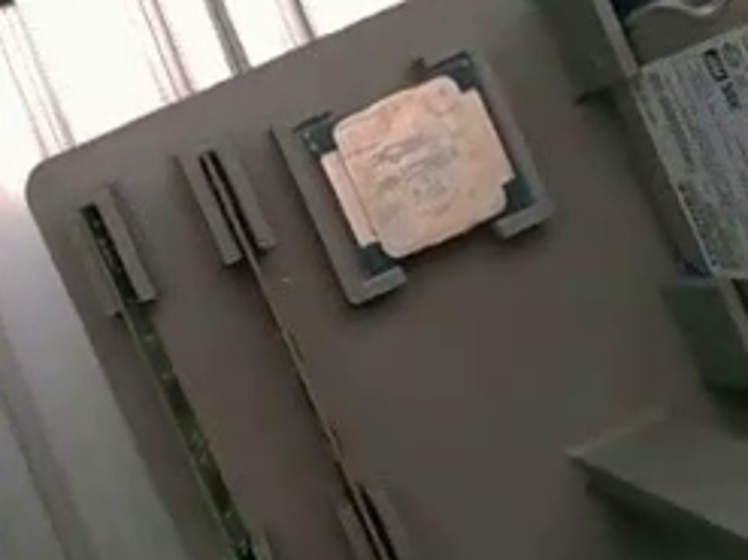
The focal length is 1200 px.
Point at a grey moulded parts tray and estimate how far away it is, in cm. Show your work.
Location: (358, 395)
Opposite edges: (158, 485), (673, 257)
Apparent span = √((673 - 158)² + (485 - 257)²) = 563 px
Physical span ≈ 16.8 cm
Depth = focal length × physical span / apparent span = 1200 × 16.8 / 563 = 35.8 cm
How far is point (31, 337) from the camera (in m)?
0.356
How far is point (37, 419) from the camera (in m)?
0.357
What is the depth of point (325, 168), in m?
0.340
